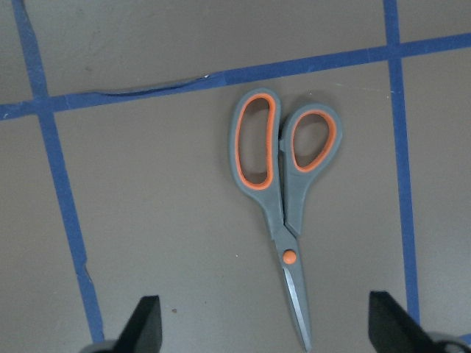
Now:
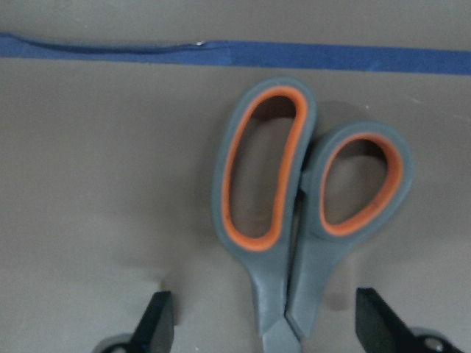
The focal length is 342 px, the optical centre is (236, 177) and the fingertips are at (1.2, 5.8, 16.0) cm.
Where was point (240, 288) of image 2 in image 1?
[255, 214]
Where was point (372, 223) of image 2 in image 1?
[324, 161]
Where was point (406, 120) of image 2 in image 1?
[334, 97]
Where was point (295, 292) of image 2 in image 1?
[287, 209]
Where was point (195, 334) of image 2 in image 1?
[234, 247]
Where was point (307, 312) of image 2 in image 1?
[297, 219]
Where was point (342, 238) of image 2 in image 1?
[309, 173]
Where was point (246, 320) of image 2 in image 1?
[262, 233]
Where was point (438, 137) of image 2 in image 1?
[355, 103]
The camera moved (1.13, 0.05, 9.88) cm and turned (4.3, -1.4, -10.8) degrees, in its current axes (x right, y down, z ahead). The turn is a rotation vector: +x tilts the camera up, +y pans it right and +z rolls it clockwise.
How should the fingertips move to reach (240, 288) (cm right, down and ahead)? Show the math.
Match in image 1: (255, 214)
Lens distortion: small
With the camera's turn undone = (255, 214) rotated by (-4.3, 1.4, 10.8) degrees = (254, 244)
Shift in y = 244 - 288 = -44 px
Pixels from centre = 244 - 177 = 67 px
Depth = (focal length * move down - pixels from centre * move ahead) / shift = (342 * 0.05 - 67 * 9.88) / (-44) = (17.1 - 661.96) / (-44) = -644.86 / (-44) = 14.7 cm
Right of the camera = (x - centre x) * depth / focal length = (240 - 236) * 14.7 / 342 = 0.2 cm
Down from the camera = (y - centre y) * depth / focal length = (288 - 177) * 14.7 / 342 = 4.8 cm
From the fingertips = (right, down, depth) - fingertips = (0.2, 4.8, 14.7) - (1.2, 5.8, 16.0) = (-1.0, -1.0, -1.3) cm
Would closing now pinch that exact spot? maybe
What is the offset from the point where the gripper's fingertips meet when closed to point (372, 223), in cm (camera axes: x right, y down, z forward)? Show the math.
Match in image 1: (324, 161)
Lens distortion: small
With the camera's turn undone = (324, 161) rotated by (-4.3, 1.4, 10.8) degrees = (332, 204)
Shift in x = 332 - 372 = -40 px
Pixels from centre = 332 - 236 = 96 px
Depth = (focal length * move right - pixels from centre * move ahead) / shift = (342 * 1.13 - 96 * 9.88) / (-40) = (386.46 - 948.48) / (-40) = -562.02 / (-40) = 14.1 cm
Right of the camera = (x - centre x) * depth / focal length = (372 - 236) * 14.1 / 342 = 5.6 cm
Down from the camera = (y - centre y) * depth / focal length = (223 - 177) * 14.1 / 342 = 1.9 cm
From the fingertips = (right, down, depth) - fingertips = (5.6, 1.9, 14.1) - (1.2, 5.8, 16.0) = (4.4, -3.9, -1.9) cm
Would closing now pinch that exact spot? no
